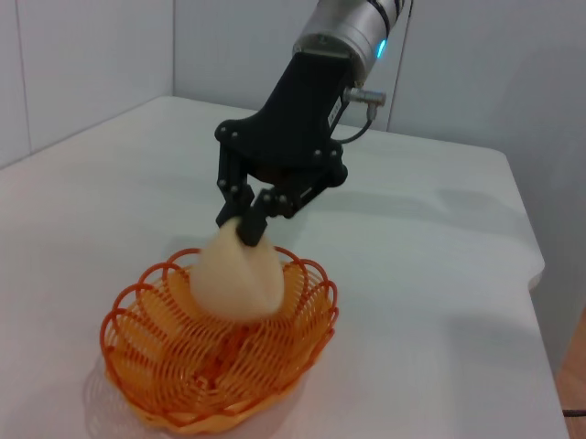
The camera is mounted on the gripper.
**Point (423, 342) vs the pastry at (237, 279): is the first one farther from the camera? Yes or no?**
Yes.

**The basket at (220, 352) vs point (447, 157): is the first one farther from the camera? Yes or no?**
No.

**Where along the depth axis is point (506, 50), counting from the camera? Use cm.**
82.9 cm.

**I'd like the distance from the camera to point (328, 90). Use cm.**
38.4 cm.

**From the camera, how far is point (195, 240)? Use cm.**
52.7 cm.

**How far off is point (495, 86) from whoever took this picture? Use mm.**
854 mm.

